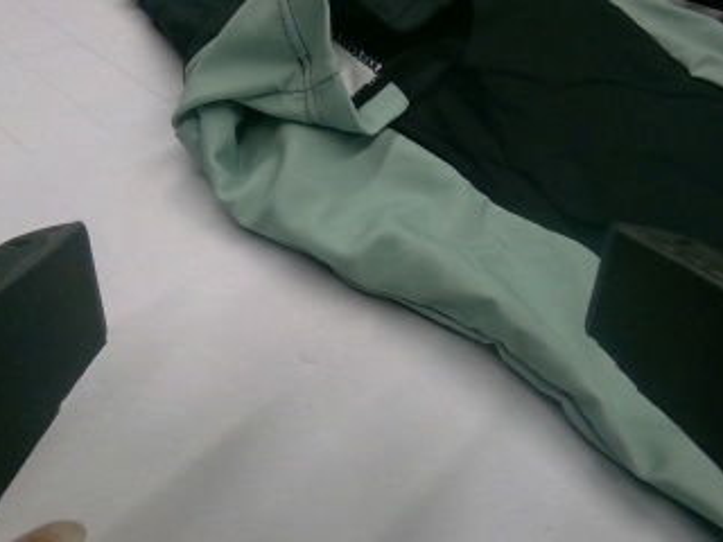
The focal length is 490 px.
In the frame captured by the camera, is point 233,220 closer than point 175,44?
Yes

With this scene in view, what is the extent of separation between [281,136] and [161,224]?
0.050 meters

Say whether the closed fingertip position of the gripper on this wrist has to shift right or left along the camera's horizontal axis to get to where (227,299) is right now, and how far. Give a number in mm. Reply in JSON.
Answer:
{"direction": "left", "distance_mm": 36}

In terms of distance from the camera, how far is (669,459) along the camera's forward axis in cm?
12.3

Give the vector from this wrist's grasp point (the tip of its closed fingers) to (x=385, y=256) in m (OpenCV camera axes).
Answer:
(0.011, 0.000, 0.031)

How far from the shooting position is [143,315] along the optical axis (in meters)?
0.135

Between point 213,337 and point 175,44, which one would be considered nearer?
point 213,337

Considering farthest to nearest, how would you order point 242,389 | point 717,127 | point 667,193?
point 717,127, point 667,193, point 242,389

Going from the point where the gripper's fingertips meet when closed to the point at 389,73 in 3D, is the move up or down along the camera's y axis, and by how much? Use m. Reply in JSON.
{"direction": "up", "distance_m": 0.065}

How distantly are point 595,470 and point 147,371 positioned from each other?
0.118m

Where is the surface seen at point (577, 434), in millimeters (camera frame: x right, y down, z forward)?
(57, 44, 136)

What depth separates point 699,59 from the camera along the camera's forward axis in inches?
11.14

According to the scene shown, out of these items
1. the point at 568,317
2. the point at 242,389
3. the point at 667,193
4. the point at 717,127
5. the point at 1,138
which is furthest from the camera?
the point at 717,127

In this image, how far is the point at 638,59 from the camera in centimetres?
27.3

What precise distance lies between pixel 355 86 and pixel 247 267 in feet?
0.231

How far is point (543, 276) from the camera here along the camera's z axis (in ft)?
0.504

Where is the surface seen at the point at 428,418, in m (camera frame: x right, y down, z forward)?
(0.017, 0.039, 0.131)

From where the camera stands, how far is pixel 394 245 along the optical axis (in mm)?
139

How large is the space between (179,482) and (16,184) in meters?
0.122

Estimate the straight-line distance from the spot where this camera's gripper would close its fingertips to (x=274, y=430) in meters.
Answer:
0.049

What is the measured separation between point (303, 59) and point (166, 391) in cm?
10.3

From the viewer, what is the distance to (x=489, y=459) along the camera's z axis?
12.6cm

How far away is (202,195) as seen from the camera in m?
0.172

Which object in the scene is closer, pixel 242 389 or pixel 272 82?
pixel 242 389

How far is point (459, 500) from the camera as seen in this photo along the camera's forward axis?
0.118 metres

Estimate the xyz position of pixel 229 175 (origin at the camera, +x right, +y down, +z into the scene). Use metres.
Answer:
(-0.043, -0.031, 0.156)
